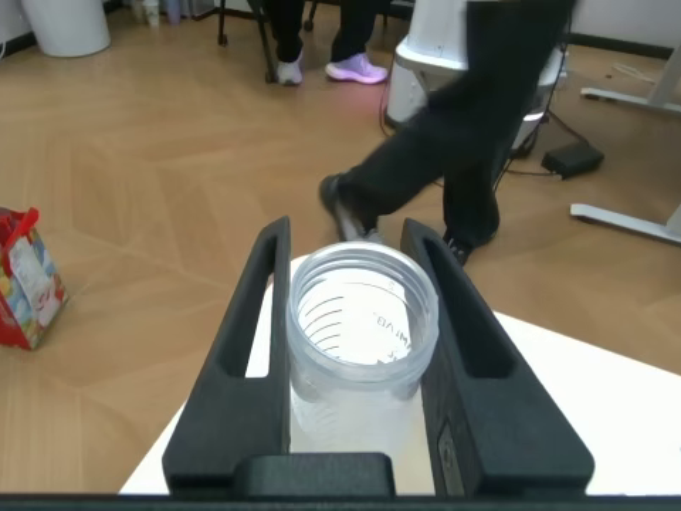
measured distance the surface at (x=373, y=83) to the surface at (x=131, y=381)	168.2 cm.
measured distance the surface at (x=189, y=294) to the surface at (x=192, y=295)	1.0 cm.
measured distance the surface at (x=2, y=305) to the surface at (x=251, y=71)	160.9 cm.
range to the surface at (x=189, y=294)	117.0 cm.
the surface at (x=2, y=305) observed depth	90.1 cm.
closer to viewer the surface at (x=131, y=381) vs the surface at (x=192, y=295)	The surface at (x=131, y=381).
